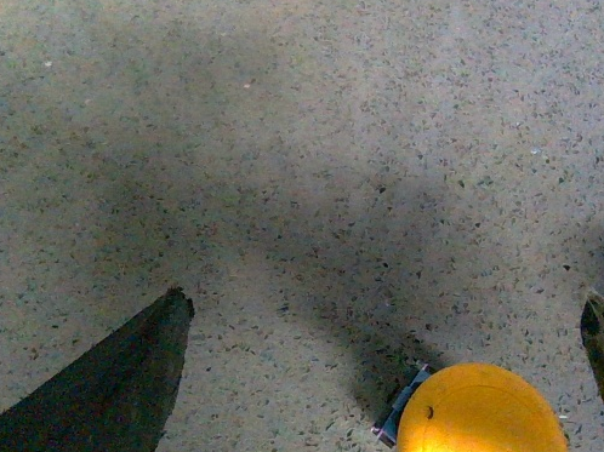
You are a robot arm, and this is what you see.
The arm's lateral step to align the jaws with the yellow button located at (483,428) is 24mm right.
